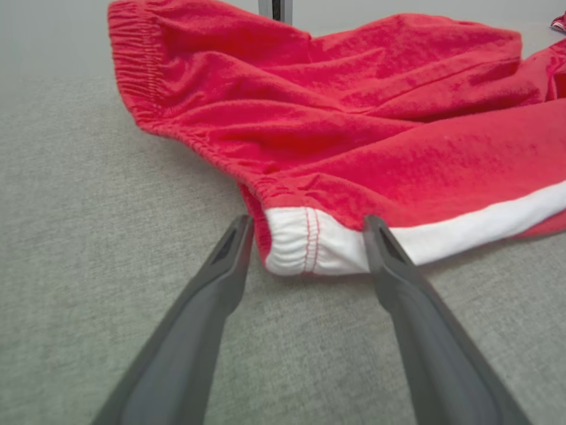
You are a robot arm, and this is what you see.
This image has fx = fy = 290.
Input: Tell me whether the point at x=180, y=216 is closer to the camera than the point at x=65, y=166.
Output: Yes.
Input: In this picture, how far from the camera is the point at x=411, y=144?
Output: About 13.8 centimetres.
Input: If you measured from the camera, would the point at x=493, y=63 or the point at x=375, y=331 be closer?
Output: The point at x=375, y=331.
